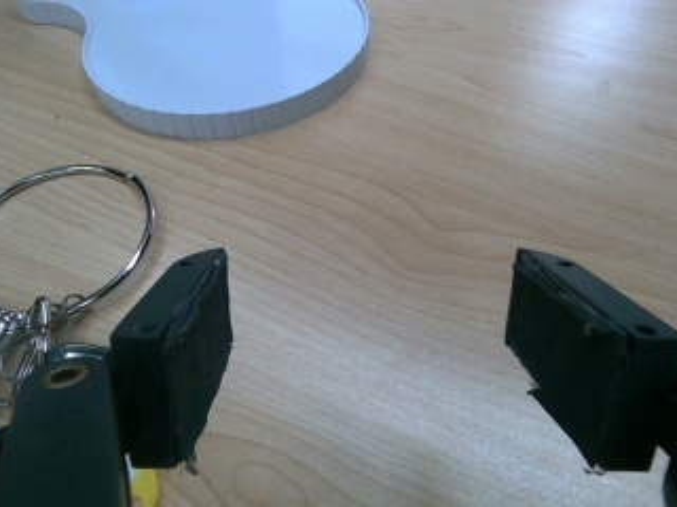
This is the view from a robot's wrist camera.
point [500, 326] depth from viewpoint - 0.171 m
depth to point [428, 271] - 0.185 m
camera range to point [15, 470] - 0.049 m
est. distance point [428, 271] to point [30, 254] - 0.168 m
